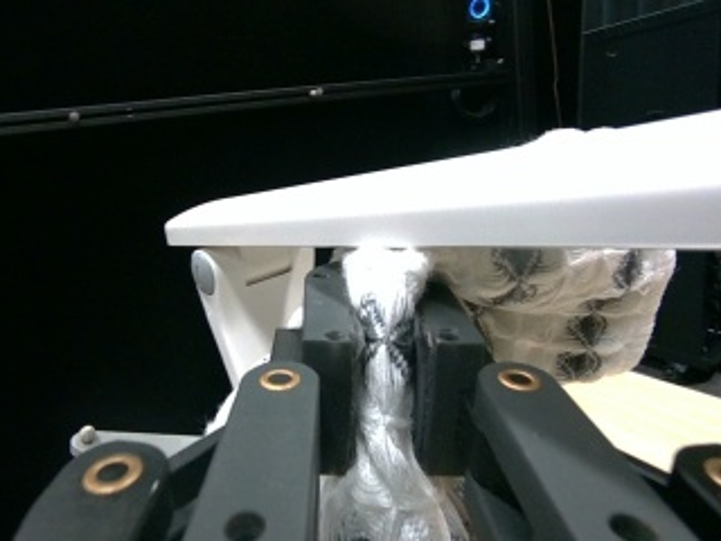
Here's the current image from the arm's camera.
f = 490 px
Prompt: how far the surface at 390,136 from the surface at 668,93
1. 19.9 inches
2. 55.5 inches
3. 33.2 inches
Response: 3. 33.2 inches

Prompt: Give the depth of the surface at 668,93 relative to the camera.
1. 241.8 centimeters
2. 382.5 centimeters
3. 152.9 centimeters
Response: 3. 152.9 centimeters

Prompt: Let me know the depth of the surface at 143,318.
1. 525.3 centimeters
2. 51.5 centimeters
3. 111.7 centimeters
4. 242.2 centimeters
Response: 3. 111.7 centimeters

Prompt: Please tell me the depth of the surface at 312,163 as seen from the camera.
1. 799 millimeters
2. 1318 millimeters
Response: 2. 1318 millimeters

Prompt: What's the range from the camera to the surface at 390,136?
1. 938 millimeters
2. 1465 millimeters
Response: 2. 1465 millimeters

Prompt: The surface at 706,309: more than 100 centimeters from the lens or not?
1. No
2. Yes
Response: 2. Yes

